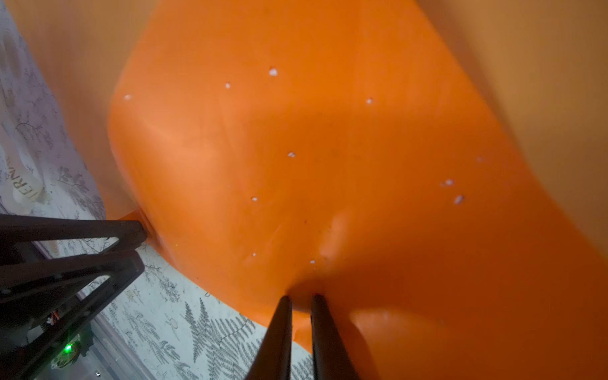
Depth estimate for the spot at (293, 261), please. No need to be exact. 9 centimetres
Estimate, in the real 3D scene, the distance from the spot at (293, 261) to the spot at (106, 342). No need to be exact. 31 centimetres
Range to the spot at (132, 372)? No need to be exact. 24 centimetres
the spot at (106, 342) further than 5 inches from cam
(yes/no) yes
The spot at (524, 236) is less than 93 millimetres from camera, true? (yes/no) yes
